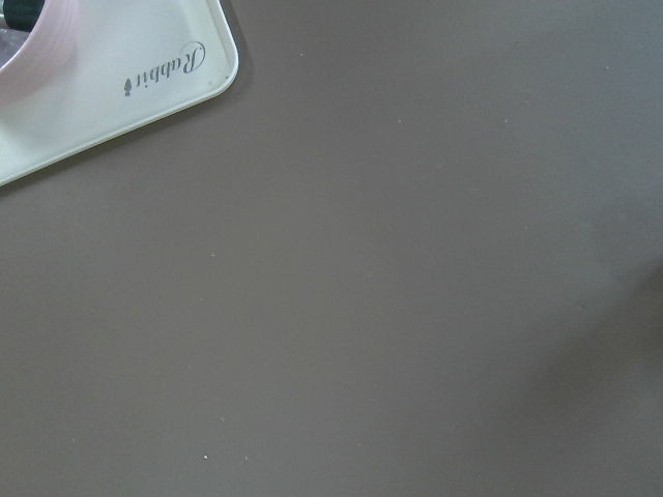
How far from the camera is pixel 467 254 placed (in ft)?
1.409

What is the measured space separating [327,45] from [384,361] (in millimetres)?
298

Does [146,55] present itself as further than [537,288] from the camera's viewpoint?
Yes

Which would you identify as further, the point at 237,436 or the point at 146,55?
the point at 146,55

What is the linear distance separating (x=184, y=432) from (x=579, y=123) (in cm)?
45.2

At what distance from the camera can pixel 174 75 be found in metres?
0.461

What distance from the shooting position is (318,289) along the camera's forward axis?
0.439 meters

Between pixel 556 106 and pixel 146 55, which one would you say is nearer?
pixel 556 106

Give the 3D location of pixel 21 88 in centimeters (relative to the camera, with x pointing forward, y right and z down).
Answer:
(45.9, -29.8, -15.6)

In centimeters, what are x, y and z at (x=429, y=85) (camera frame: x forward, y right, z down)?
(44.3, 8.9, -15.3)

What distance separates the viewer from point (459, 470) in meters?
0.418

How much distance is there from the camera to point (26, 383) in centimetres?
45.6

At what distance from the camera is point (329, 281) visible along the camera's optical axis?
1.438ft

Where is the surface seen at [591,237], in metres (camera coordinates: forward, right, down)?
(0.422, 0.227, -0.012)

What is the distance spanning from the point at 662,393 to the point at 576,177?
0.199 meters

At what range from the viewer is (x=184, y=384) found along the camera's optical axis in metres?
0.443

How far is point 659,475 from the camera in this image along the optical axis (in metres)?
0.404

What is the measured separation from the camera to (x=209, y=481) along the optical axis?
435 mm

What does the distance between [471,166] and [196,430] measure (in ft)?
1.136

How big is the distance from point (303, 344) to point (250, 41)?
0.290m

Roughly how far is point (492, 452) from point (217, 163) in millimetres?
360
